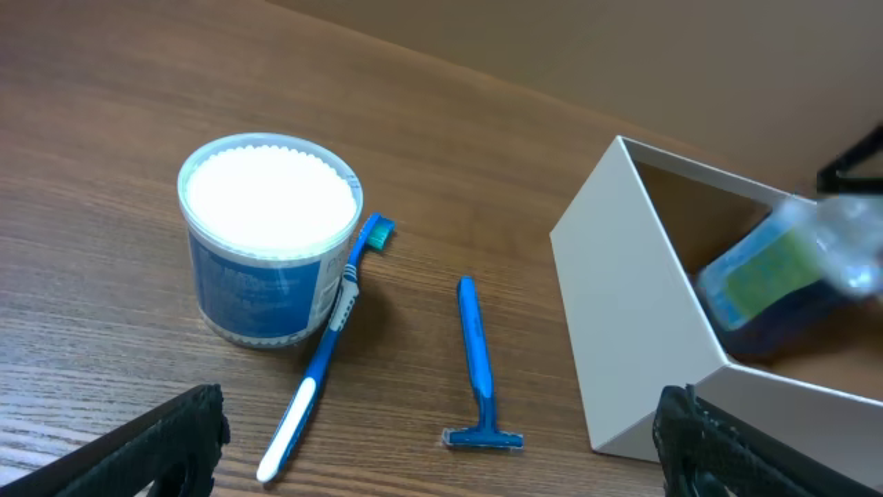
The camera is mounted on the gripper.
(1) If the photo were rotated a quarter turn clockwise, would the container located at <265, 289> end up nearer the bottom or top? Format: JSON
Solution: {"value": "top"}
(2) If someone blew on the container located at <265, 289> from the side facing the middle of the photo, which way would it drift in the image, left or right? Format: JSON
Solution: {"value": "left"}
